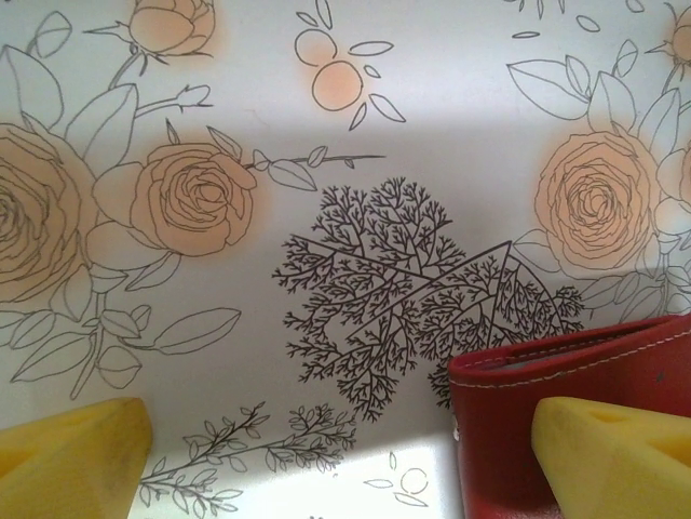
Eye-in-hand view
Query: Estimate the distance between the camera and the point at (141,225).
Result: Somewhere near 3.7 inches.
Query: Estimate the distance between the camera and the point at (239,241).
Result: Somewhere near 3.9 inches.
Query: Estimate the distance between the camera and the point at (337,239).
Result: Somewhere near 4.0 inches.
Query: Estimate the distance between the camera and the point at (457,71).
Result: Somewhere near 4.2 inches.
